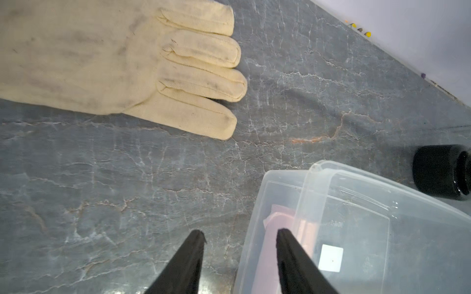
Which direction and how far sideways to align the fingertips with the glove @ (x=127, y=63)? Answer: 0.10 m to the left
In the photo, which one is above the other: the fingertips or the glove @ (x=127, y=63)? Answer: the glove @ (x=127, y=63)
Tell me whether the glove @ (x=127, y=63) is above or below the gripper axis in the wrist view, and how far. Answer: 0.08 m up
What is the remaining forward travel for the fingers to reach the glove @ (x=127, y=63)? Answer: approximately 0.10 m
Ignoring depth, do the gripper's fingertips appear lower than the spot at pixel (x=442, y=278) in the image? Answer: no
